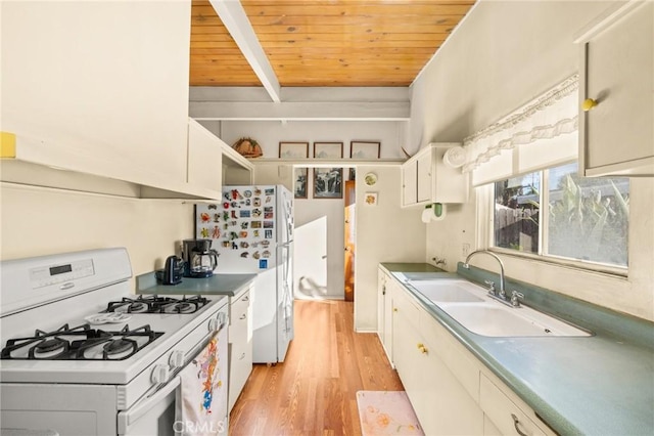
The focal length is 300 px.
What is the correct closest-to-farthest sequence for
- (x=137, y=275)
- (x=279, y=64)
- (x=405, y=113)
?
(x=137, y=275)
(x=279, y=64)
(x=405, y=113)

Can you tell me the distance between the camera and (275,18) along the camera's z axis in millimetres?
2207

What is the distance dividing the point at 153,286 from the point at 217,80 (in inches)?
89.6

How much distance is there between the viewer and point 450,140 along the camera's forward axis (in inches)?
99.0

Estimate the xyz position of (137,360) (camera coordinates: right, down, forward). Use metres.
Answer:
(-0.59, 0.44, 0.93)

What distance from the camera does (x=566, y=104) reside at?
4.24ft

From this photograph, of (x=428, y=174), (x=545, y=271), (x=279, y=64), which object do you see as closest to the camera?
(x=545, y=271)

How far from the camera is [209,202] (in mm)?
2275

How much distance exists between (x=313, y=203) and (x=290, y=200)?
1.86 m

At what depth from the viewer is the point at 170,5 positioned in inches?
55.6

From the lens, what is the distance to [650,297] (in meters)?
1.01

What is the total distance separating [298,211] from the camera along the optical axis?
4867mm

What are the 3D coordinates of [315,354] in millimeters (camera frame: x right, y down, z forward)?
(-114, 1318, 2893)

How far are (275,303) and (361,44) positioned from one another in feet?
7.68

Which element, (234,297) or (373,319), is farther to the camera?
(373,319)

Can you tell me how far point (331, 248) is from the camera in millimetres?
4875

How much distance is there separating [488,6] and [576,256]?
1.64 metres

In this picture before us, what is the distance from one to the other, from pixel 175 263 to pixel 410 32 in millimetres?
2493

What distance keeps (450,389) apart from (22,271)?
177 cm

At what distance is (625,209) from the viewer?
116 centimetres

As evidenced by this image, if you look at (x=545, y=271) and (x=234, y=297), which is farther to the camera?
(x=234, y=297)

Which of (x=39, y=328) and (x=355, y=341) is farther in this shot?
(x=355, y=341)

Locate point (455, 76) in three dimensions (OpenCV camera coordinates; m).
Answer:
(1.02, -1.13, 2.39)
